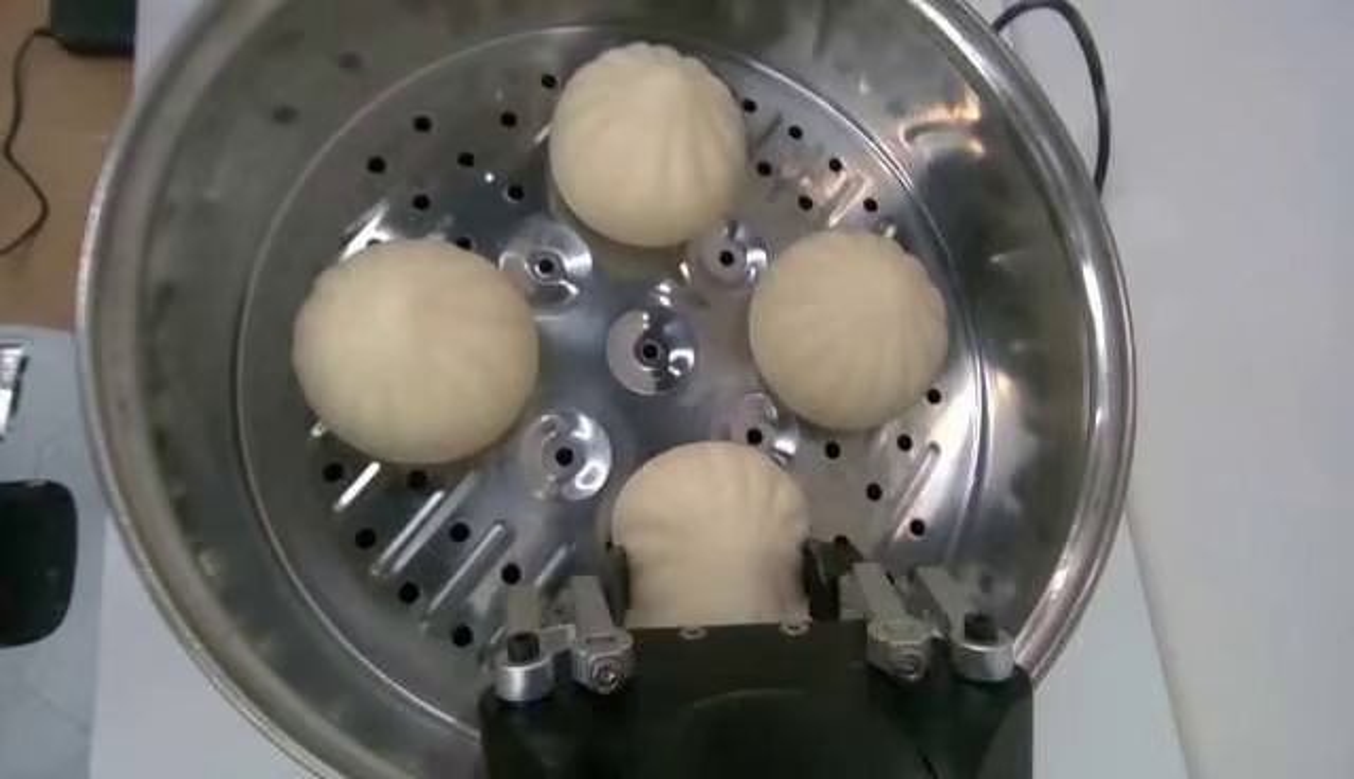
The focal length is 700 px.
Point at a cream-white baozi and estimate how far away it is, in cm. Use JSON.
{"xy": [849, 331], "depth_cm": 23.5}
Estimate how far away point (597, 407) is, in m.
0.254
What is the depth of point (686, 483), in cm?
23.7
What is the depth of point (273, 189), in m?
0.237
